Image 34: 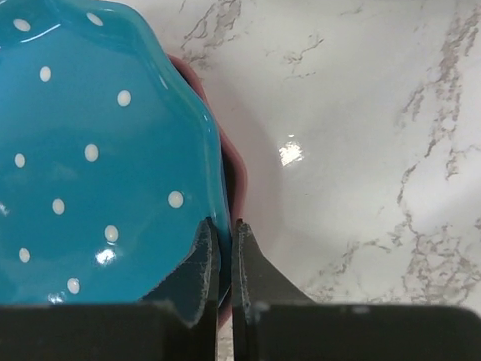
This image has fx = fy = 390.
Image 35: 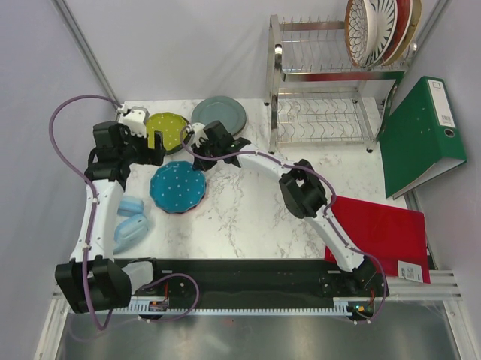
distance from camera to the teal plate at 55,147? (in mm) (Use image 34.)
180 millimeters
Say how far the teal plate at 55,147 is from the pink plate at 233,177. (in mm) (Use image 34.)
84 millimeters
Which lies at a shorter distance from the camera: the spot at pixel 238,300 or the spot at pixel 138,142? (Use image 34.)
The spot at pixel 238,300
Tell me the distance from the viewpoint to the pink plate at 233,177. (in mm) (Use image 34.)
176 millimeters
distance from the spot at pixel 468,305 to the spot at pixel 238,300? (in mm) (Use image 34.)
122 millimeters
